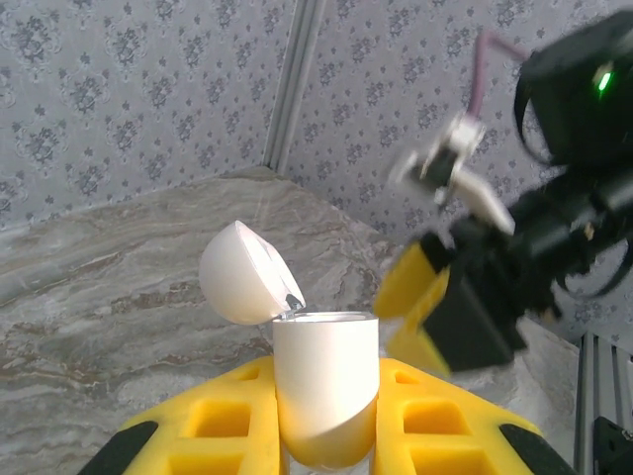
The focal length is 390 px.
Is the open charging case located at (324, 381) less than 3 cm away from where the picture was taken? nope
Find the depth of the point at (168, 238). 57.6 cm
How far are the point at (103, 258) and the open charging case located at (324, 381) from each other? 52.2 cm
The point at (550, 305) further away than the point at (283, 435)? yep
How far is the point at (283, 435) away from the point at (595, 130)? 22.7 cm
